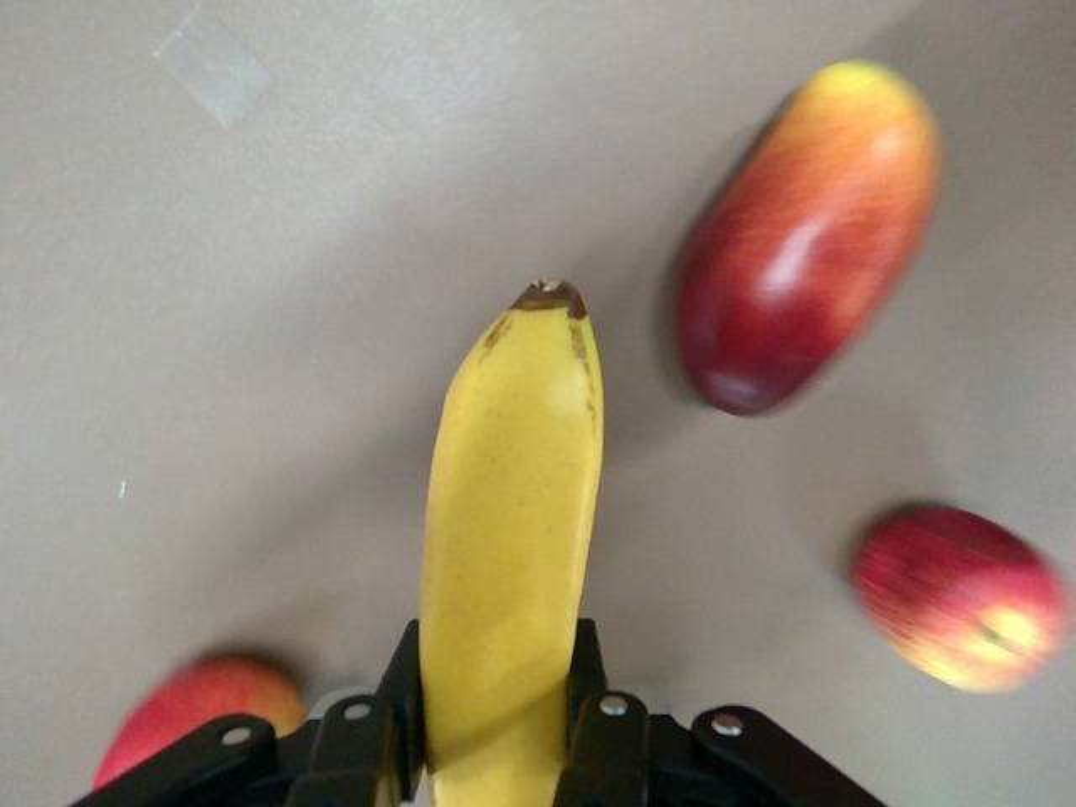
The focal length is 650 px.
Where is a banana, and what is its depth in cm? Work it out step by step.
Pixel: (516, 453)
Edges: (426, 534), (588, 554)
Span in pixels = sqrt((588 - 426)^2 + (554 - 534)^2) = 163 px
True span: about 3.5 cm
Depth = focal length * true span / span in pixels = 650 * 3.5 / 163 = 14.0 cm
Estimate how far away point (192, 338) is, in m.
0.241
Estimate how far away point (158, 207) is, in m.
0.224
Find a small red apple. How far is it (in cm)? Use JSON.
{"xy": [210, 688], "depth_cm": 26.2}
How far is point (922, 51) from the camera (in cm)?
23.7
